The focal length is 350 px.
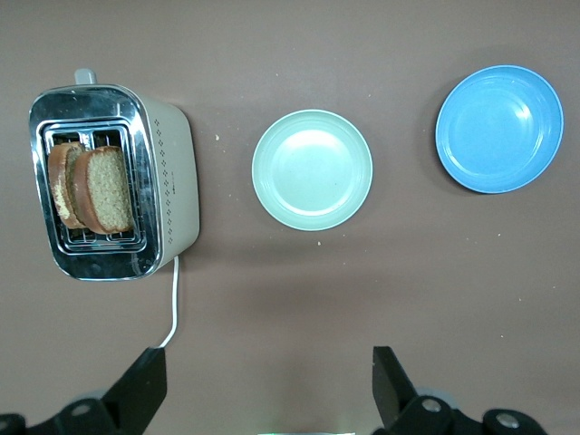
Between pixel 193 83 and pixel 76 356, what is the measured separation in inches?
22.62

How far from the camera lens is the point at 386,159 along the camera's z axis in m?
0.592

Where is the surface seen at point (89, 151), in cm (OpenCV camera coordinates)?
(-24.1, -8.2, 41.1)

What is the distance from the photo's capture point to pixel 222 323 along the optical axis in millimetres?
663

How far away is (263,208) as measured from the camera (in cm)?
61.8

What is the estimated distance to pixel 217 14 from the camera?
0.563 m

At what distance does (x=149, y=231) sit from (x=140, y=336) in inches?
12.92

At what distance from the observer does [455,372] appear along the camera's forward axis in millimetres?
660

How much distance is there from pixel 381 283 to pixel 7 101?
72.8 centimetres

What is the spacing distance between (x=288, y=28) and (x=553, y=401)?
0.827 metres

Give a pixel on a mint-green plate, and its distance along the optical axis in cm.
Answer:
(311, 169), 59.4 cm

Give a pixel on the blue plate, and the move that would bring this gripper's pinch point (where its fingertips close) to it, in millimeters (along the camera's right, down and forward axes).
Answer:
(499,128), offset (345, -213, 399)

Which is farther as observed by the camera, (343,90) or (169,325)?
(169,325)

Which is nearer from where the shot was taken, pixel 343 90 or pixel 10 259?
pixel 343 90

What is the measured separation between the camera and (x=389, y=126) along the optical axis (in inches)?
22.90

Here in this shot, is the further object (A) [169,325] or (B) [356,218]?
(A) [169,325]

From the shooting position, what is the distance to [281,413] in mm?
694

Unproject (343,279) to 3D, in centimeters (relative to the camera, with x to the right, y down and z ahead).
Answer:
(9.2, 10.5, 63.5)

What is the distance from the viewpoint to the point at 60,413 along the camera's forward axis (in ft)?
0.337
